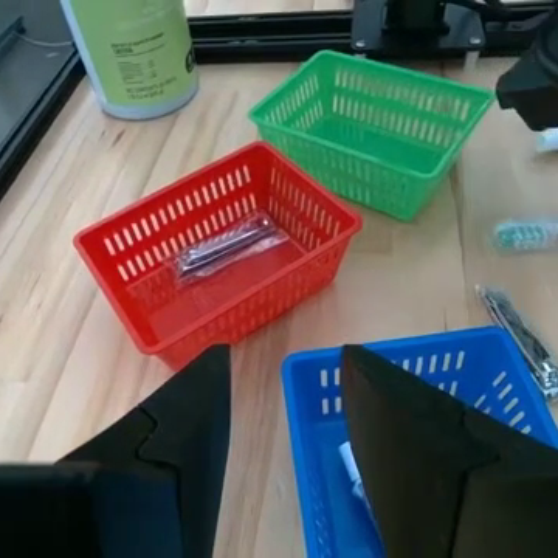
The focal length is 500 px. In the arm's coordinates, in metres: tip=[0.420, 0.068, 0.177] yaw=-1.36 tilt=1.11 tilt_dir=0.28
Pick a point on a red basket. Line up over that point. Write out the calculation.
Red basket: at (233, 248)
Spot straight below the gripper: (309, 541)
Error right in the image: about -0.038 m
Error up in the image: about 0.206 m
Image right, in the arm's axes = (cos(yaw), sin(yaw)) = (cos(-1.36), sin(-1.36)) = (0.209, -0.978)
Image up, in the arm's axes = (-sin(yaw), cos(yaw)) = (0.978, 0.209)
Move = error right * image right + error up * image up = -0.038 * (0.209, -0.978) + 0.206 * (0.978, 0.209) = (0.194, 0.080) m
New position = tip + move = (0.420, 0.068) + (0.194, 0.080) = (0.614, 0.148) m
Length of the move = sqrt(0.194^2 + 0.080^2) = 0.210 m
Lined up before the move (within 0.02 m)? 0.210 >= 0.02, so no
